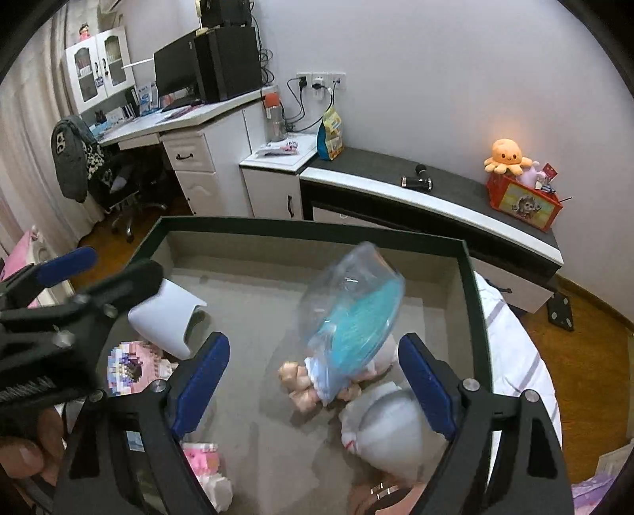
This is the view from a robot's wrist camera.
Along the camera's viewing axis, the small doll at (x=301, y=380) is 132 mm out.
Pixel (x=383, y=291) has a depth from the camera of 116 mm.
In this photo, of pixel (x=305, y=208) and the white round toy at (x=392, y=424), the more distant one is pixel (x=305, y=208).
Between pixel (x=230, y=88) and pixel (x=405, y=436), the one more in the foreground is pixel (x=405, y=436).
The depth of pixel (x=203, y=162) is 870 mm.
